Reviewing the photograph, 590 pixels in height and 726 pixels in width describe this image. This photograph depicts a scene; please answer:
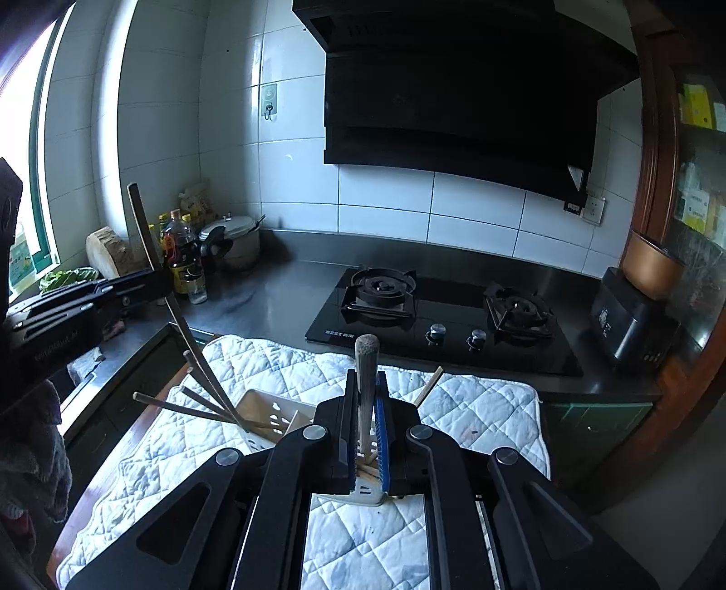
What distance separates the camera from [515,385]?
0.52 metres

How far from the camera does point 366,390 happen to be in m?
0.11

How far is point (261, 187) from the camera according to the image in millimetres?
985

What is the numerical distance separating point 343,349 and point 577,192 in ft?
2.97

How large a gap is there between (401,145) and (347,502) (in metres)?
0.90

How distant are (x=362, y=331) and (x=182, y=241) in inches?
25.46

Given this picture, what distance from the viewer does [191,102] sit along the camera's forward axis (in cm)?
77.0

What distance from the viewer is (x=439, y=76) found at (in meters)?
0.58

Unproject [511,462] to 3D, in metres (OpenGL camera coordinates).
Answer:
(0.042, -0.043, -0.061)

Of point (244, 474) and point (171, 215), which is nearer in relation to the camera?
point (244, 474)

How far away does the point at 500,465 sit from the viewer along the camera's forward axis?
61 mm

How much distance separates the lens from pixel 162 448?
1.160 ft

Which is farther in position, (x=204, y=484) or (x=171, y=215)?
(x=171, y=215)

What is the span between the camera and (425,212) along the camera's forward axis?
91.3cm

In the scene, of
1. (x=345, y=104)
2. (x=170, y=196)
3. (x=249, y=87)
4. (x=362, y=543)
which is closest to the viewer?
(x=362, y=543)

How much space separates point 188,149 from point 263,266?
64.0cm

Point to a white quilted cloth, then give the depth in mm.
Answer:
(477,409), 473 mm

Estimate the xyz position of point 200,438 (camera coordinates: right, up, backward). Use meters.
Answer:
(-0.280, -0.225, -0.389)
